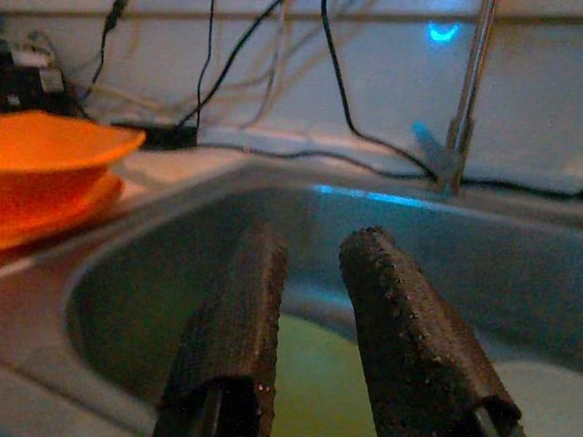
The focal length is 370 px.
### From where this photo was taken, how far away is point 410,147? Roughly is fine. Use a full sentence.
Measured from the camera, point 410,147 is 19 inches away.

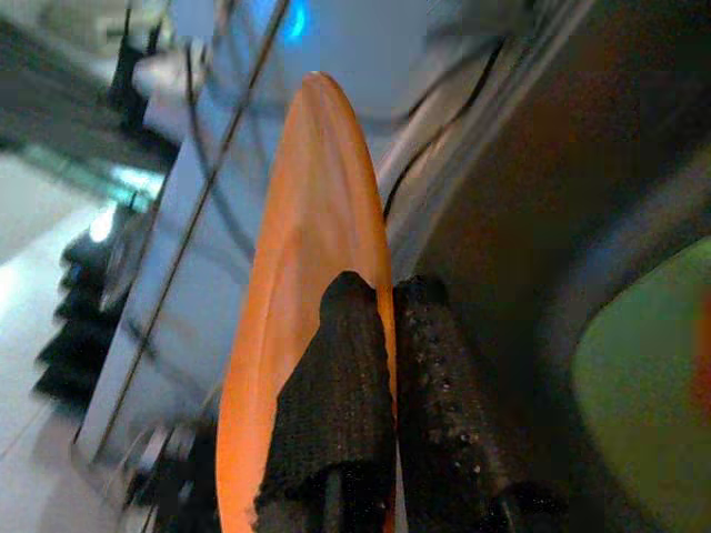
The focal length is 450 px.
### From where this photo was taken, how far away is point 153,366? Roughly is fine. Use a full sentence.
Measured from the camera, point 153,366 is 26 inches away.

